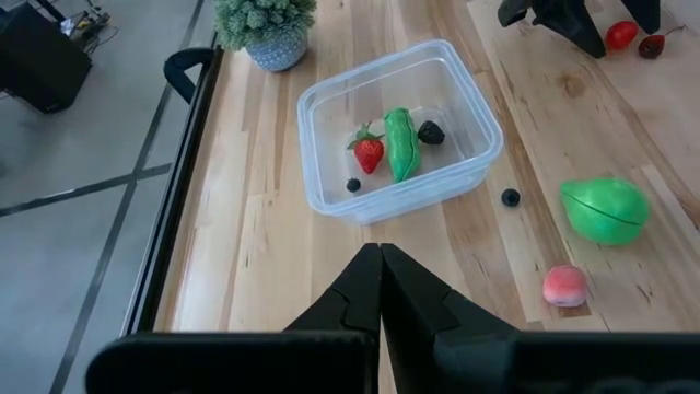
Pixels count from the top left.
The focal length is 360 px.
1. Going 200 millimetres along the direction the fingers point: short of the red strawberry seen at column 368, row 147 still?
Yes.
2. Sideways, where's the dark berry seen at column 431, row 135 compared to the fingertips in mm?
69 right
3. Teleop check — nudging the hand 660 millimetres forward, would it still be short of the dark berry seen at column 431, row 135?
No.
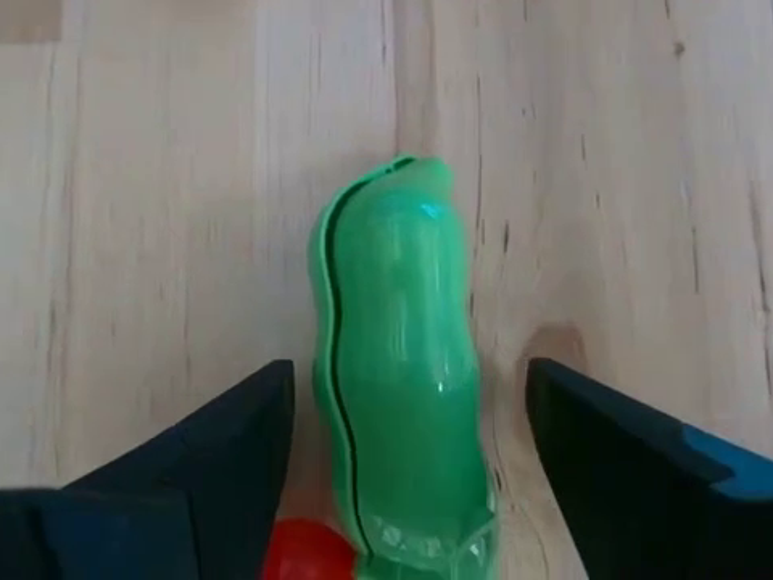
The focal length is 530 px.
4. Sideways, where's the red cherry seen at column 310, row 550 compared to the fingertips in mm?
22 left
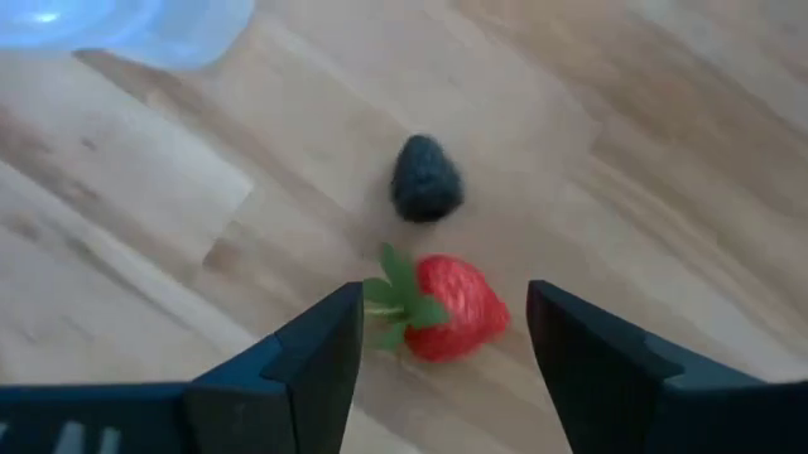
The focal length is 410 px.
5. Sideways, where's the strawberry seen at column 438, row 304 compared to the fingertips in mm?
2 left
